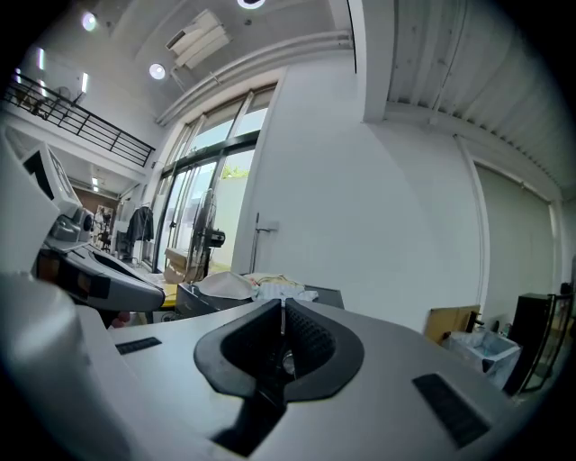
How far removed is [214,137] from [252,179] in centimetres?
186.2

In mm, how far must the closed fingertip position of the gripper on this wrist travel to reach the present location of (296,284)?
556

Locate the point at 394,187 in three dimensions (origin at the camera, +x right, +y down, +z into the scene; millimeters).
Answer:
(849, -338, 891)

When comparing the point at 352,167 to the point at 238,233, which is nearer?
the point at 352,167

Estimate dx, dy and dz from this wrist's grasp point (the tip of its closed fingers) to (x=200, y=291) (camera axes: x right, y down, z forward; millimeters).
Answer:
(-273, 143, 271)

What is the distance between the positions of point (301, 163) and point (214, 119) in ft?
9.253

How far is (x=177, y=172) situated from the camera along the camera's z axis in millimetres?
2261

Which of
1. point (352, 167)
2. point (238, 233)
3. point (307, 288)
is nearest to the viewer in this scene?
point (307, 288)

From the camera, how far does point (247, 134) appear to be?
1732 mm

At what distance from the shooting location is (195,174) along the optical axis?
80.88 inches

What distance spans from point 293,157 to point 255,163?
0.408 metres

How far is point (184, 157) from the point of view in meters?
2.219

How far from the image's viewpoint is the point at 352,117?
3.561 ft

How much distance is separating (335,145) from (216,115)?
3030mm

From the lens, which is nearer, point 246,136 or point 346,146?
point 346,146

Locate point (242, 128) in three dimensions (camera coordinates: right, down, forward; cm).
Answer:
(-74.5, -171.2, 191.7)

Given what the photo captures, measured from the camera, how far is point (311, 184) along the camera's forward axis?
1.086m

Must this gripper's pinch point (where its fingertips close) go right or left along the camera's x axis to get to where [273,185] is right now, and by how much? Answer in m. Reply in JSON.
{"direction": "left", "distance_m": 0.118}

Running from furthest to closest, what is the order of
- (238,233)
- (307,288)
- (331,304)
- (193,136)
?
(193,136), (238,233), (307,288), (331,304)

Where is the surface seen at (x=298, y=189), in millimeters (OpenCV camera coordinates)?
(94, -343, 1114)

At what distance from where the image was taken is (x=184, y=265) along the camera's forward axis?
1133 mm

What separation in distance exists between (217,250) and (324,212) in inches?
51.91

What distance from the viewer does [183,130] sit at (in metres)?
2.648

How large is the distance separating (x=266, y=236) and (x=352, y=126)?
133.7 cm

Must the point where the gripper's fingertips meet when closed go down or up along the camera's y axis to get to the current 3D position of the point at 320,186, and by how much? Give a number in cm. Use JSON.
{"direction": "up", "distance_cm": 40.7}

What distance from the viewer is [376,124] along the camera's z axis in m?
1.004

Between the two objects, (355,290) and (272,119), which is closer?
(355,290)
